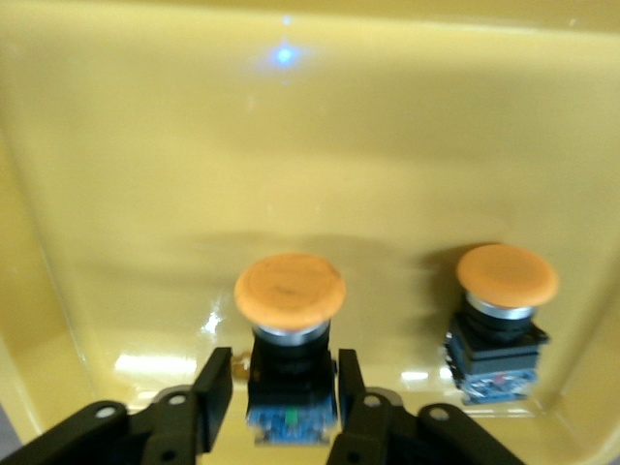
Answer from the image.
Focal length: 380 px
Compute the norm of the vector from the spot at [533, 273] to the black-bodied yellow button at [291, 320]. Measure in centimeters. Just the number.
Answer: 10.8
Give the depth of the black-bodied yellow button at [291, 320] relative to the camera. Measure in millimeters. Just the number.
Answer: 124
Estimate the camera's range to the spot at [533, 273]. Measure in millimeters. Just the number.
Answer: 159
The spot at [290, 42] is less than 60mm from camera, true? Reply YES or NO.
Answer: NO.
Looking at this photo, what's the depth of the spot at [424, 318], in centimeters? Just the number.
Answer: 20.0
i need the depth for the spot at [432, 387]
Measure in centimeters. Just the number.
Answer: 22.6
